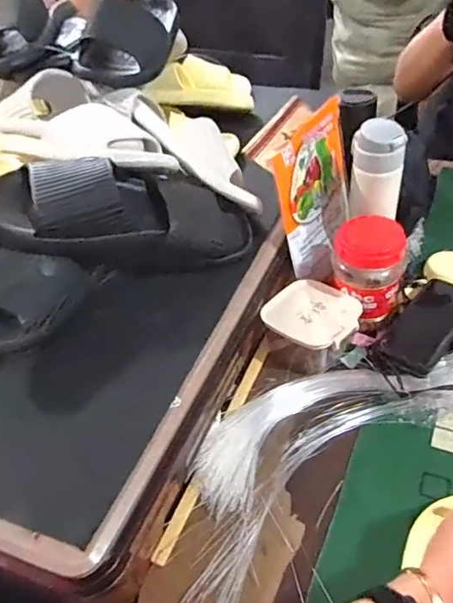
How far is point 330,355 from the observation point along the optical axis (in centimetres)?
68.1

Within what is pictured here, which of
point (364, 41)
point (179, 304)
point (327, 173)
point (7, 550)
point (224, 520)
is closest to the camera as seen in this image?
point (7, 550)

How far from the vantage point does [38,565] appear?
419 millimetres

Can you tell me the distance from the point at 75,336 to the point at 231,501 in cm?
24.8

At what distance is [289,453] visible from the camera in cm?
57.5

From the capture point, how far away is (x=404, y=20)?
225.2 cm

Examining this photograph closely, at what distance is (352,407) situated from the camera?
611mm

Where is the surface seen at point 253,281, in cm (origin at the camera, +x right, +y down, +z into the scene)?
(3.5, -2.2, 66.5)

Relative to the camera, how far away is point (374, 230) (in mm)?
665

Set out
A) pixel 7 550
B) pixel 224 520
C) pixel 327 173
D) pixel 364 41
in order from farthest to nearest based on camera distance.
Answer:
pixel 364 41, pixel 327 173, pixel 224 520, pixel 7 550

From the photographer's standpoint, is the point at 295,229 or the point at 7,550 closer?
the point at 7,550

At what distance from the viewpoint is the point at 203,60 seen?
1070 mm

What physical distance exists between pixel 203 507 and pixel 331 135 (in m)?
0.53

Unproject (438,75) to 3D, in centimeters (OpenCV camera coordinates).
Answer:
(36.4, -37.9, 92.6)

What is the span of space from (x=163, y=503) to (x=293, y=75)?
3.747ft

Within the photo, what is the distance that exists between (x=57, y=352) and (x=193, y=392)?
5.93 inches

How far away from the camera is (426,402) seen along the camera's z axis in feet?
1.97

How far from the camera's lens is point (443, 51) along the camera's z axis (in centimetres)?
89.1

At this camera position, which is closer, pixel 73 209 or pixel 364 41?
pixel 73 209

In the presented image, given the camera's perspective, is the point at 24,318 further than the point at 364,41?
No

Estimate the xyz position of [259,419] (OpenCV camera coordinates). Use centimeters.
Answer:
(3.9, 14.0, 59.0)

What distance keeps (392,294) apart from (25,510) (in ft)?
1.69

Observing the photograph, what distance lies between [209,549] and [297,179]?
464mm
